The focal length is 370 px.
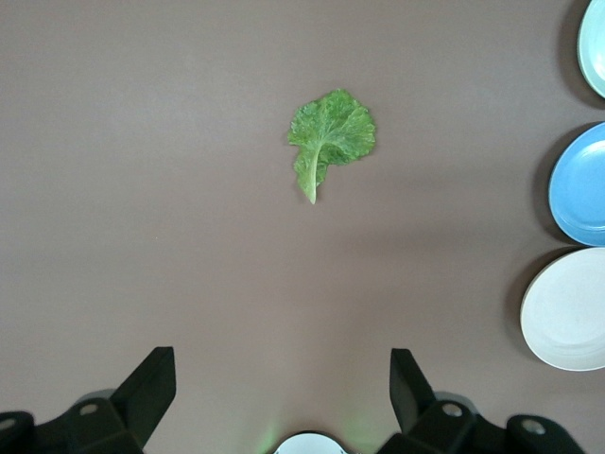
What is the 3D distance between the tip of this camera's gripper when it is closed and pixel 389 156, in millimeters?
474

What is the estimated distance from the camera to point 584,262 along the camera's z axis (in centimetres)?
59.5

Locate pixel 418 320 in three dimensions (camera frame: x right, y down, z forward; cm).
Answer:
(19.9, 15.7, 64.6)

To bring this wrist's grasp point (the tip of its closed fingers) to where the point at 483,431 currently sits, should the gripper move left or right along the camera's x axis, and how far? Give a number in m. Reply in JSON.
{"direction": "right", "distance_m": 0.060}

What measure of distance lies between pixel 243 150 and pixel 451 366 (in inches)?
20.89

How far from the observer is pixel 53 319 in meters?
0.663

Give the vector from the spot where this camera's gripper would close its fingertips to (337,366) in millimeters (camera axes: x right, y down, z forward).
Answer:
(70, 187, 509)

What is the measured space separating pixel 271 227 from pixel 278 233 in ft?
0.048

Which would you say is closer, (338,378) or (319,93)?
(319,93)

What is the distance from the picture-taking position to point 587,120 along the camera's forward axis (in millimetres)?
557

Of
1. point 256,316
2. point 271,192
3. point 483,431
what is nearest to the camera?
point 483,431

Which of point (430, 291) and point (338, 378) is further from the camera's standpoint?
point (338, 378)

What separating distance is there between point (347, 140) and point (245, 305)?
33.0 cm

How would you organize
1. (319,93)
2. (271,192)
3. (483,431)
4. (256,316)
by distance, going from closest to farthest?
(483,431)
(319,93)
(271,192)
(256,316)

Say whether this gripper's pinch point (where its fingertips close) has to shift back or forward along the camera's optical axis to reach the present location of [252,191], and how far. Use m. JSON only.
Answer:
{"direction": "forward", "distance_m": 0.433}

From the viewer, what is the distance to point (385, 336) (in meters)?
0.655

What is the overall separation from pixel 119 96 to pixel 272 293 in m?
0.400

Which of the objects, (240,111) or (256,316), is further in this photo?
(256,316)

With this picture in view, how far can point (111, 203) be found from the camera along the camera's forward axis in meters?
0.608

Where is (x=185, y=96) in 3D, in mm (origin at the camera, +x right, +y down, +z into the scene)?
(-185, -207, 563)

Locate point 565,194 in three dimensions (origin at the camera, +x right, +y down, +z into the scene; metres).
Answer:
(0.409, -0.058, 0.570)

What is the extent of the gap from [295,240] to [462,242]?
0.916ft

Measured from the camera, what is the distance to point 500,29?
529mm

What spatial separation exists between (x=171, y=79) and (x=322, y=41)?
23.6cm

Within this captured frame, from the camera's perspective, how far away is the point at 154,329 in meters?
0.664

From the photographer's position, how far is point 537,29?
528mm

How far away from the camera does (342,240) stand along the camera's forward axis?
61.4 centimetres
